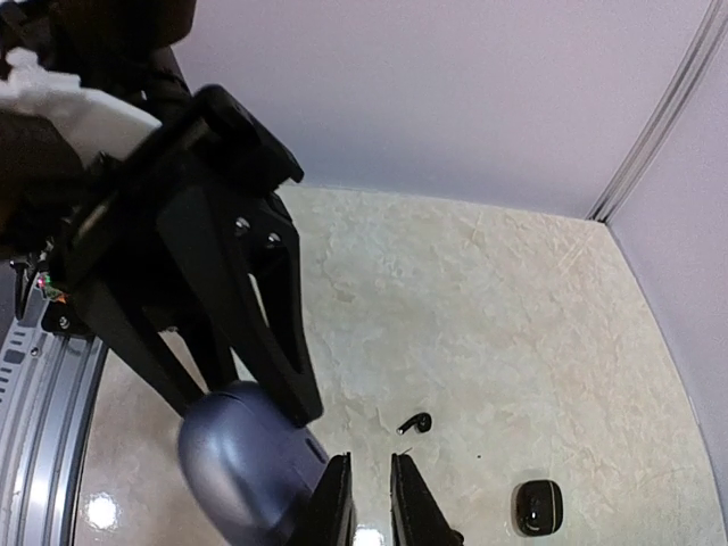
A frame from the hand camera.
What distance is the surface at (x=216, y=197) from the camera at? 10.3 centimetres
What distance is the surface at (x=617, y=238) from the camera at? 59.8 centimetres
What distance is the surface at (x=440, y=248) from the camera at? 47.8 centimetres
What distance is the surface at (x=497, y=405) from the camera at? 35.3 centimetres
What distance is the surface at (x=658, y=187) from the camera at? 50.1 centimetres
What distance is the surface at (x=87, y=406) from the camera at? 27.5 centimetres
